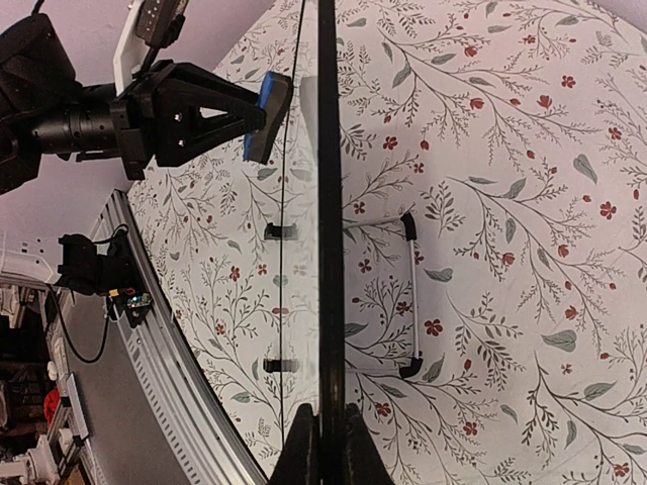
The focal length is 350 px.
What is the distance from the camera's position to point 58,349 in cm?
70.0

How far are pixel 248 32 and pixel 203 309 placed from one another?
1.576 ft

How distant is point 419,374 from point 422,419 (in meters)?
0.046

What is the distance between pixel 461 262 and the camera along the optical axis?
0.302 m

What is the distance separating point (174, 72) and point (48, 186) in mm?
575

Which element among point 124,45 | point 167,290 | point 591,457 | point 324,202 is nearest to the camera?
point 324,202

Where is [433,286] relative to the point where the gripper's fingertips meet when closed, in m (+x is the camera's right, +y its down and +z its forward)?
(0.100, -0.010, 0.217)

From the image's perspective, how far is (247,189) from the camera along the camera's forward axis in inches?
17.70

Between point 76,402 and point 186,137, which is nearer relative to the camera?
point 186,137

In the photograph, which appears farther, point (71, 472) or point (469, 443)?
point (71, 472)

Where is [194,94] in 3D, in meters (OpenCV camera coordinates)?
(-0.089, -0.100, 0.210)

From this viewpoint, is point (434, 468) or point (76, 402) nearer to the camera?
point (434, 468)

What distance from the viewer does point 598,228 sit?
9.53 inches

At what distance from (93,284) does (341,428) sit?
54.9 centimetres

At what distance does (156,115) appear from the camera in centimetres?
20.8

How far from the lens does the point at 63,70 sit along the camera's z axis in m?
0.181

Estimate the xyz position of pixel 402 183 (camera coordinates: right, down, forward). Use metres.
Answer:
(0.079, -0.059, 0.345)

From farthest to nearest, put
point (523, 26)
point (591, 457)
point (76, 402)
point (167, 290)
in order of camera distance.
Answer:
point (76, 402), point (167, 290), point (523, 26), point (591, 457)

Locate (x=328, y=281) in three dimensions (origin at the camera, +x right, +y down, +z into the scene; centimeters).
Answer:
(0.1, 0.9, 7.7)

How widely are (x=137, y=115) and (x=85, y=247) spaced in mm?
377

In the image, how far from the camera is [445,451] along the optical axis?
27.0cm

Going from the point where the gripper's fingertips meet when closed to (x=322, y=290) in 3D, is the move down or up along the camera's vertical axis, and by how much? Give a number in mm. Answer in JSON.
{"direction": "up", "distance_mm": 41}

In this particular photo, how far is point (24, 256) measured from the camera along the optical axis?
0.367 meters

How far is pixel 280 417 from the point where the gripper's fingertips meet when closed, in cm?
31.2

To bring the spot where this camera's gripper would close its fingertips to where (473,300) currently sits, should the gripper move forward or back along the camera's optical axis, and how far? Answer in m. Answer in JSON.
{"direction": "forward", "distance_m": 0.197}

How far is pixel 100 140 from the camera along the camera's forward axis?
22.2 centimetres

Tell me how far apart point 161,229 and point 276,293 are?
271 millimetres
